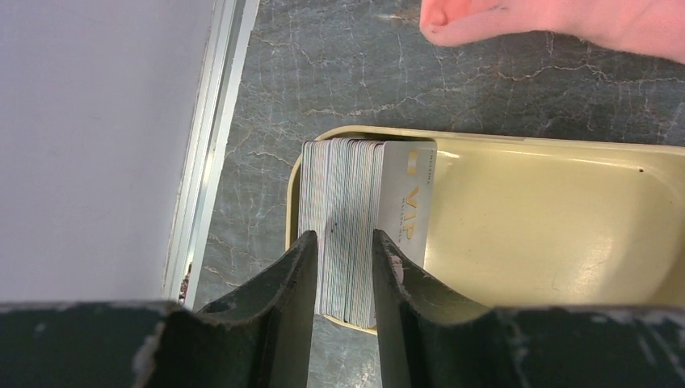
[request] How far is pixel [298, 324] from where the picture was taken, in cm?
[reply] 9.3 cm
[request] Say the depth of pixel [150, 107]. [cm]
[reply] 27.9 cm
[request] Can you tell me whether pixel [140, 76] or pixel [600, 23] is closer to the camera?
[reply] pixel [600, 23]
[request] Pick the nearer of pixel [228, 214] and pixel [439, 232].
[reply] pixel [439, 232]
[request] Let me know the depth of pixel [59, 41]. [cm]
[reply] 20.4 cm
